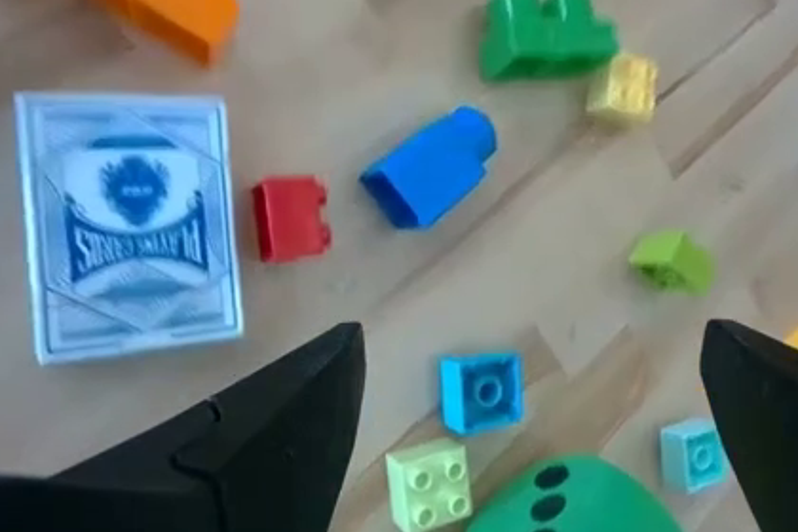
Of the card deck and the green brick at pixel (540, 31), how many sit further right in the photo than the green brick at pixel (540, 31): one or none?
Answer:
None
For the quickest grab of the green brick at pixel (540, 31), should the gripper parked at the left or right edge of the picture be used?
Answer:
Right
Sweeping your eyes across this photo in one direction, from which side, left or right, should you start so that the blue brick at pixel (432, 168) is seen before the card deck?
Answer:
Right
